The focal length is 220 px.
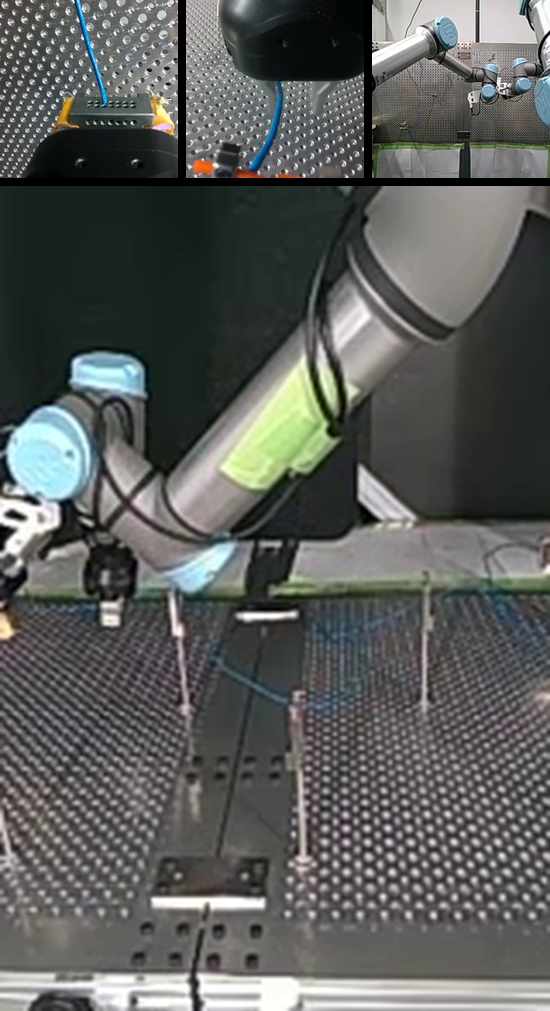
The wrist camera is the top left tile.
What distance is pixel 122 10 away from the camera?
24.0cm

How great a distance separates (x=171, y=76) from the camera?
253 millimetres

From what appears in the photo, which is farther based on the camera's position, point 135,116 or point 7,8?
point 7,8

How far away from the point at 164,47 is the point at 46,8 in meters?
0.144

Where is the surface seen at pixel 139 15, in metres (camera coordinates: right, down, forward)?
(0.054, -0.078, 0.237)

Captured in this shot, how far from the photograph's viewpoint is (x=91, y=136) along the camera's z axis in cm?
8.4

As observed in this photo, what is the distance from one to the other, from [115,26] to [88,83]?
0.264ft

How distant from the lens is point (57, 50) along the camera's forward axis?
0.289 m

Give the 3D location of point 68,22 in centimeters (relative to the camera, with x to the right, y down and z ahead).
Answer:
(-2.3, -7.8, 26.8)

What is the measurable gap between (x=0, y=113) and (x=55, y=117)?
9.6 centimetres

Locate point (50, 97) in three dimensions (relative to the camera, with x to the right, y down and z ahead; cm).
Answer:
(-5.4, 1.2, 32.3)

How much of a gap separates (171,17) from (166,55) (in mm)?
41

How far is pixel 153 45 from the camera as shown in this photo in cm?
24.7

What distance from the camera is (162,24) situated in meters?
0.233

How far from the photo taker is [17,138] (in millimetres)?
383

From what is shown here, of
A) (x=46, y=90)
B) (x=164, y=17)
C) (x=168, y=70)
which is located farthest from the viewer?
(x=46, y=90)

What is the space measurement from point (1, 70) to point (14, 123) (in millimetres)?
89

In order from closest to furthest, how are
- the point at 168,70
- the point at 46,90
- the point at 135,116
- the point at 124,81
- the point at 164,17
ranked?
the point at 135,116
the point at 164,17
the point at 168,70
the point at 124,81
the point at 46,90

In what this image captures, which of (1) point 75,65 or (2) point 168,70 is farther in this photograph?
(1) point 75,65

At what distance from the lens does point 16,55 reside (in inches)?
12.35

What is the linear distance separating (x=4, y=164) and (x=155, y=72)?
1.069 ft

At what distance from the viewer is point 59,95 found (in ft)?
1.038

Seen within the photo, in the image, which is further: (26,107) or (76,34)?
(26,107)
